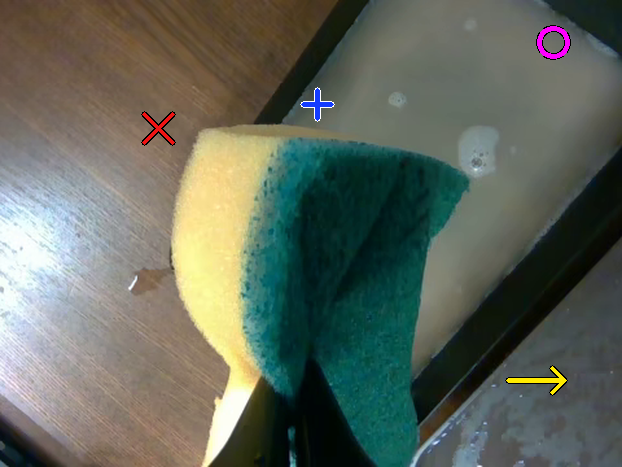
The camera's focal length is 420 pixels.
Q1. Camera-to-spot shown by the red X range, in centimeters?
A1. 29.0cm

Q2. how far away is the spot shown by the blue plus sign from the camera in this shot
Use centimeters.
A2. 27.6cm

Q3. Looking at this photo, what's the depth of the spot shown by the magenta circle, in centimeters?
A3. 25.8cm

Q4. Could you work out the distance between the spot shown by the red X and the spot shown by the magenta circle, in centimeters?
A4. 25.9cm

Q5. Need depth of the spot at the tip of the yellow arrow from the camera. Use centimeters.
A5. 28.3cm

